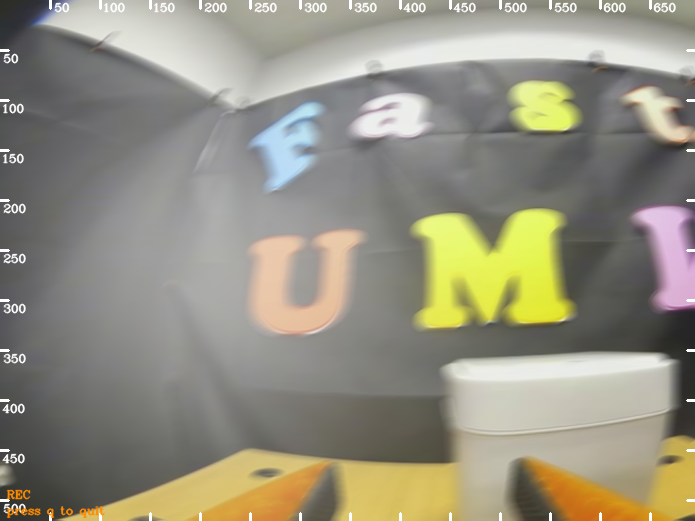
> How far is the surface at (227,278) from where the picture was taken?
About 904 mm
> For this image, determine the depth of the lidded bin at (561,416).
About 172 mm
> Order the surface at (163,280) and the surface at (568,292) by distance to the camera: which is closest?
The surface at (568,292)
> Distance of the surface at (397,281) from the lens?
About 772 mm
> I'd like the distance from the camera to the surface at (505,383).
About 190 mm
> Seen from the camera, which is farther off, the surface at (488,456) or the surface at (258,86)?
The surface at (258,86)
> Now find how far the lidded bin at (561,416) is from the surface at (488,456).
About 57 mm
